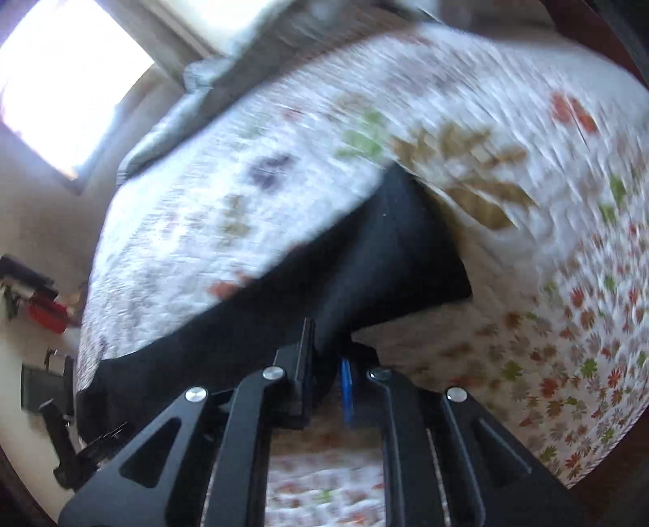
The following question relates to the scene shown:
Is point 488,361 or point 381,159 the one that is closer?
point 488,361

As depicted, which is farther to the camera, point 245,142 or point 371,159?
point 245,142

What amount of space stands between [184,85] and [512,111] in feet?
6.348

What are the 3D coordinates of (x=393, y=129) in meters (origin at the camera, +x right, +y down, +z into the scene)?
(0.065, -0.135, 0.211)

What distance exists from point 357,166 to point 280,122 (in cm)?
21.0

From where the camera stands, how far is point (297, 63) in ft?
1.511

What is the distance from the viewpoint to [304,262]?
7.17 inches

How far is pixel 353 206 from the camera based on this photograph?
0.623 feet

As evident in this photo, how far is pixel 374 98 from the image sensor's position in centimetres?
25.0

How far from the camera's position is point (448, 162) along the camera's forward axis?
0.168 m

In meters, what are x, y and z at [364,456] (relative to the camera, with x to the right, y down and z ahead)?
(0.024, 0.120, 0.125)

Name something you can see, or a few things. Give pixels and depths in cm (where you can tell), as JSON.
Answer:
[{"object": "bright window", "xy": [61, 81]}, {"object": "pants", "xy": [406, 251], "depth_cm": 14.6}]

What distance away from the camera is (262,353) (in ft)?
0.590

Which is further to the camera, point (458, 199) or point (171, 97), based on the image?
point (171, 97)

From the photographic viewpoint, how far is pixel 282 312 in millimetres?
181

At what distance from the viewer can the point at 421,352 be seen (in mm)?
139

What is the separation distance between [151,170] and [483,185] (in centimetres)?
121.4

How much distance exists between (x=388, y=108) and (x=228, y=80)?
62.3 centimetres
